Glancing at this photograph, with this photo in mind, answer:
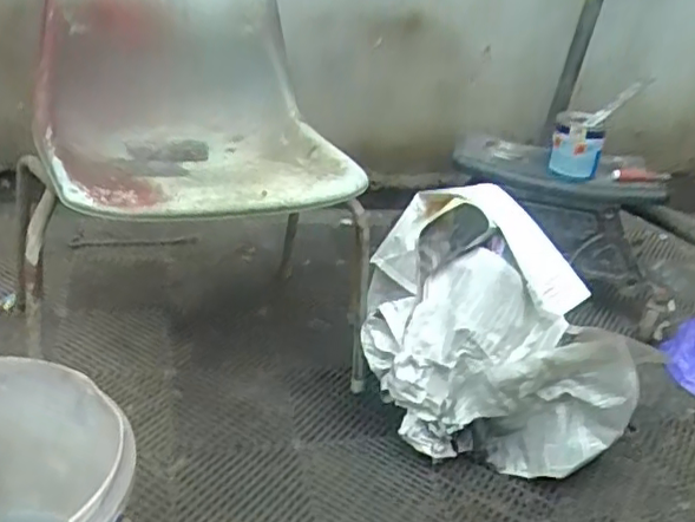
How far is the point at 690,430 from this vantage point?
129.6cm

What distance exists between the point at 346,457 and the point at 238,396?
0.884ft

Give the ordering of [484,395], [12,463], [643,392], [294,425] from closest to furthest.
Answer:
[12,463]
[484,395]
[294,425]
[643,392]

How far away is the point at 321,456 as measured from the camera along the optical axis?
113.1cm

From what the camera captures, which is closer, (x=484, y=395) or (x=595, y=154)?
(x=484, y=395)

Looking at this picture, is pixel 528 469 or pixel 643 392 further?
pixel 643 392

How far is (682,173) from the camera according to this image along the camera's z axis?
2329 millimetres

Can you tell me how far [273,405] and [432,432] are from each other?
1.021 feet

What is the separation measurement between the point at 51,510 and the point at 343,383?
1.836ft

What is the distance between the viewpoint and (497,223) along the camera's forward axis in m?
1.040

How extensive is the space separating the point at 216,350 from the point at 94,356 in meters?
0.255

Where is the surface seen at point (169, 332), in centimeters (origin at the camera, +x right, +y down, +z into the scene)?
(-36.7, 14.7, 146.8)

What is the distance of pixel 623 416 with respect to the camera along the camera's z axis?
1057 millimetres

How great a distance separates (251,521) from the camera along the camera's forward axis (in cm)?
101.2

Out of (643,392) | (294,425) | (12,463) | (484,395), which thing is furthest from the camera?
(643,392)

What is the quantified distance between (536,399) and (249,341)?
0.618m

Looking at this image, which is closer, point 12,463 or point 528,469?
point 12,463

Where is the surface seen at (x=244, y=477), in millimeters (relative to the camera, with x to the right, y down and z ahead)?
(-156, 330, 1084)

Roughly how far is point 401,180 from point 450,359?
1.010m

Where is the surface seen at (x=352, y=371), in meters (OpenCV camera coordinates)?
(0.008, 0.198, 1.275)

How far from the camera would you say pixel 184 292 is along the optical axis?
1533 millimetres

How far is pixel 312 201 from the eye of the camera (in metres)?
1.005

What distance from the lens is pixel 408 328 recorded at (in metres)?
1.072
